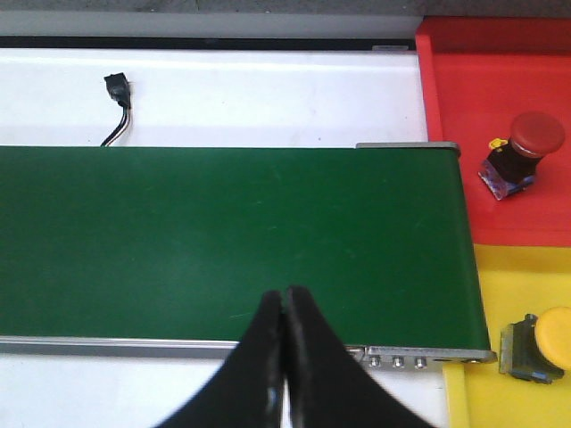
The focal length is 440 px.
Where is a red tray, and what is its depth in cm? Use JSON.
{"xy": [491, 70], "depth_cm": 45.7}
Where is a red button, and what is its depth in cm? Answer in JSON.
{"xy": [538, 133], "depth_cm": 33.0}
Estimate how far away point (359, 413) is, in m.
0.06
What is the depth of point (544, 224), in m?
0.38
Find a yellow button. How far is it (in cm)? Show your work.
Pixel: (554, 323)
Edge pixels: (553, 308), (553, 364)
Size in the image = 364 − 308 = 56 px
True size ≈ 3.3 cm
Depth = focal length × true size ÷ size in the image = 440 × 3.3 ÷ 56 = 25.9 cm
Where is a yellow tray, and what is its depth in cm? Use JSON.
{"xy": [524, 280], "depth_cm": 35.5}
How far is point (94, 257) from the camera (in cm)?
30.9
